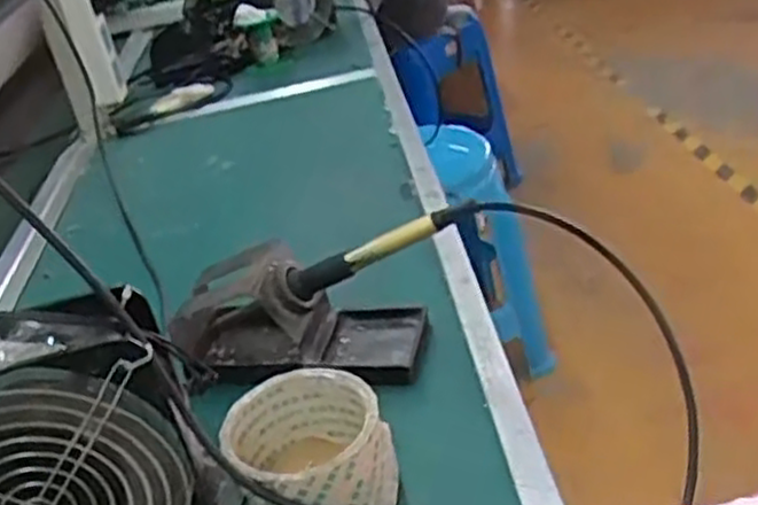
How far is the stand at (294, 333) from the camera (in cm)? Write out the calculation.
Endpoints: (168, 325), (429, 325)
True size ≈ 17.3 cm
Size in pixels = 429 - 168 = 261 px
Focal length ≈ 830 px
Depth = focal length · true size / size in pixels = 830 · 17.3 / 261 = 55.0 cm
